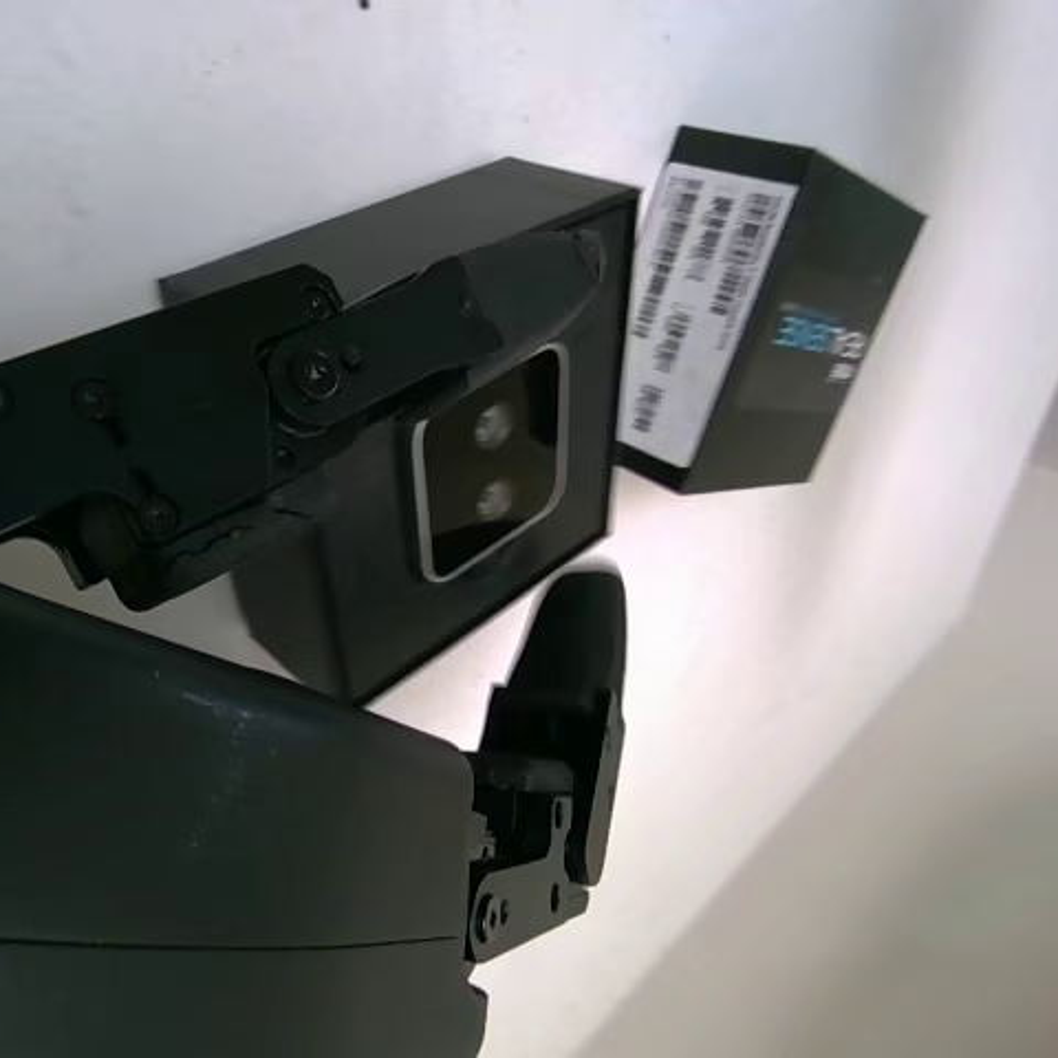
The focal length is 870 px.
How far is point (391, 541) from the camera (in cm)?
15.9
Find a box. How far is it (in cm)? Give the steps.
Position in the image: (772, 252)
Opposite edges: (672, 488), (812, 150)
Apparent span = √((812 - 672)² + (488 - 150)²) = 366 px
True span ≈ 8.8 cm
Distance = focal length · true span / apparent span = 870 · 8.8 / 366 = 20.9 cm
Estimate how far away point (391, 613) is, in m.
0.169
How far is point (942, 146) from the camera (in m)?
0.333
